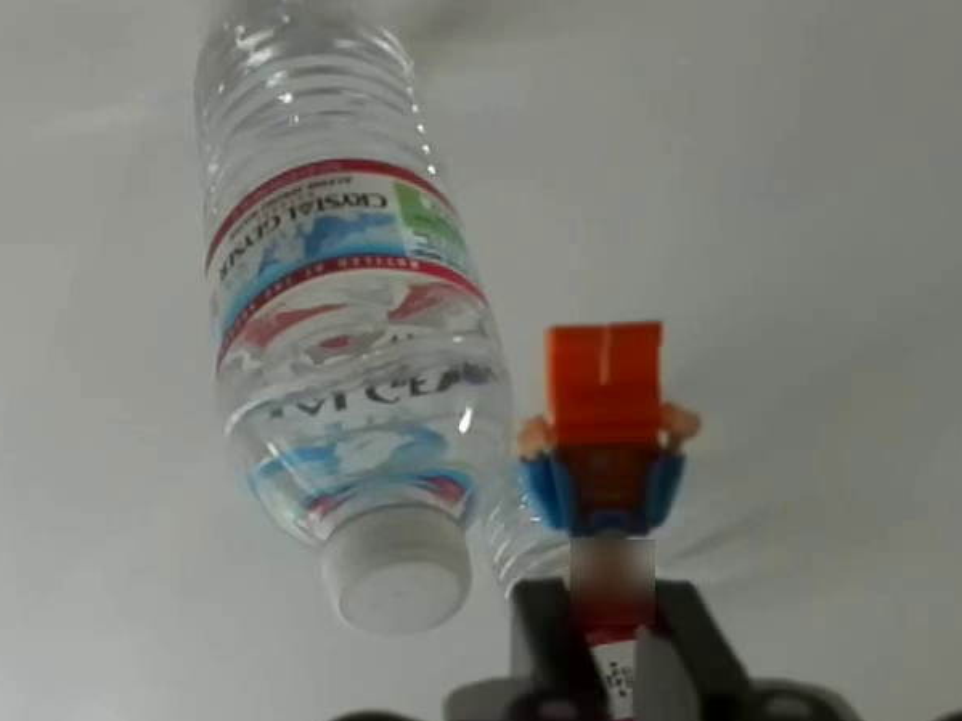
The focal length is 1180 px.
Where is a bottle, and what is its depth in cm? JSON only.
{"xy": [355, 289], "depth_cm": 24.0}
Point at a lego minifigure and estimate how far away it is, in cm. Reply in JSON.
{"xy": [604, 419], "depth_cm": 16.3}
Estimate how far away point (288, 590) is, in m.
0.534
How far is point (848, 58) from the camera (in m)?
0.370
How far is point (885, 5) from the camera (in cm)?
35.8
